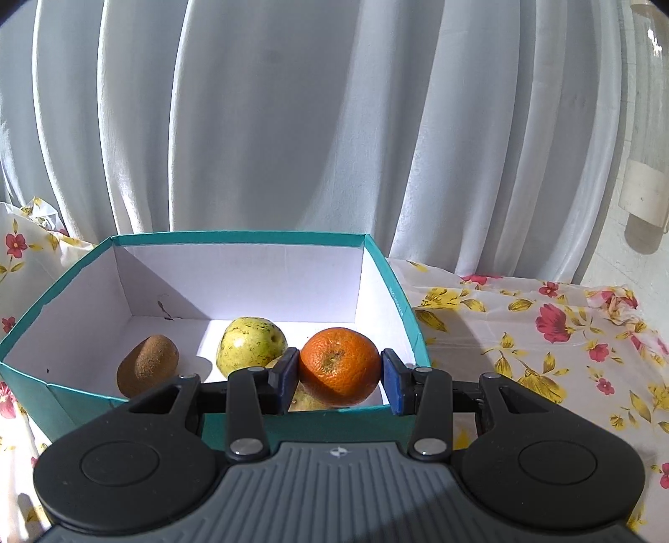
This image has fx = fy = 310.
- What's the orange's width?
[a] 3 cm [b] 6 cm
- [a]
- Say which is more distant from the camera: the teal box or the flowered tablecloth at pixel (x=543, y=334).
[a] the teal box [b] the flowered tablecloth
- [b]
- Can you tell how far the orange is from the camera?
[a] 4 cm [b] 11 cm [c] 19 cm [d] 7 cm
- [b]
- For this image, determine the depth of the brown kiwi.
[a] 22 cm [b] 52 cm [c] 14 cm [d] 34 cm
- [a]
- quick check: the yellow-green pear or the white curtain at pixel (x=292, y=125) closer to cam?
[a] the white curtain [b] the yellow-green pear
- [b]
